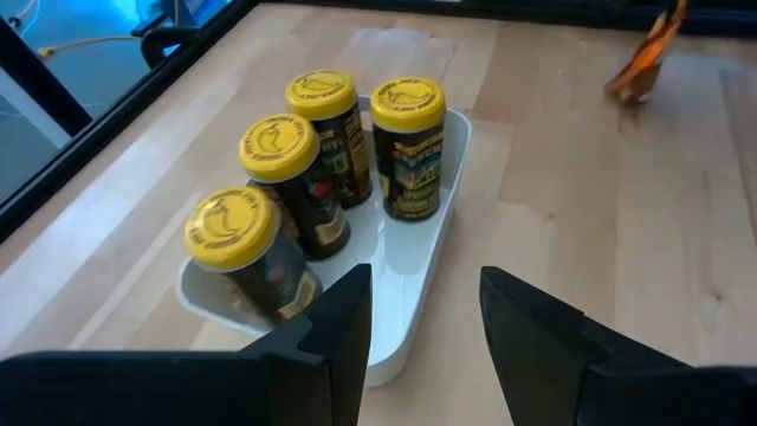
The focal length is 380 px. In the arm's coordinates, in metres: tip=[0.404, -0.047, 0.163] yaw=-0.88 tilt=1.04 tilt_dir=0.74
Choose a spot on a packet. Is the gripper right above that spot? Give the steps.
Packet: pixel (645, 59)
Going straight down, the gripper lands at: (421, 415)
Offset right in the picture ≈ 0.225 m
Offset up in the picture ≈ 0.280 m
Picture right, in the arm's axes = (cos(yaw), sin(yaw)) = (cos(-0.88), sin(-0.88)) = (0.637, -0.771)
Picture up, in the arm's axes = (-sin(yaw), cos(yaw)) = (0.771, 0.637)
Move = offset right × picture right + offset up × picture up = 0.225 × (0.637, -0.771) + 0.280 × (0.771, 0.637) = (0.359, 0.005) m
Target = tip + move = (0.404, -0.047) + (0.359, 0.005) = (0.763, -0.042) m
Distance to move = √(0.359² + 0.005²) = 0.359 m
Lined up (within 0.02 m)? 0.359 ≥ 0.02, so no
